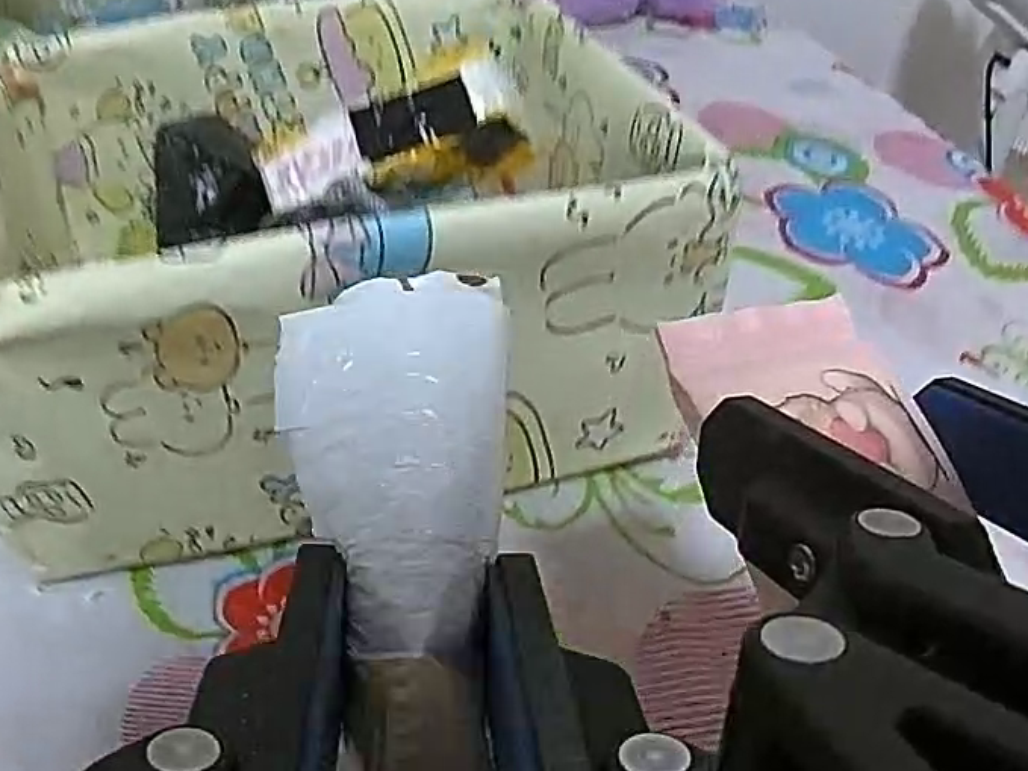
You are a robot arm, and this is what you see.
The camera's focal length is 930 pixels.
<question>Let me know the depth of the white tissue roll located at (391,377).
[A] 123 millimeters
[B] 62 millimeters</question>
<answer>[A]</answer>
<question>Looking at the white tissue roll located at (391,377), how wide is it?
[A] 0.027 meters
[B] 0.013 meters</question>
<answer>[A]</answer>
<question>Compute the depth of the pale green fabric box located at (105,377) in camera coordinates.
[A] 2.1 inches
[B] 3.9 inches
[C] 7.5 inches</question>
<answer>[C]</answer>
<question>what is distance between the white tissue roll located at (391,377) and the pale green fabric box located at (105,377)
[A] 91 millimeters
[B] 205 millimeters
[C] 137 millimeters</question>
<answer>[A]</answer>
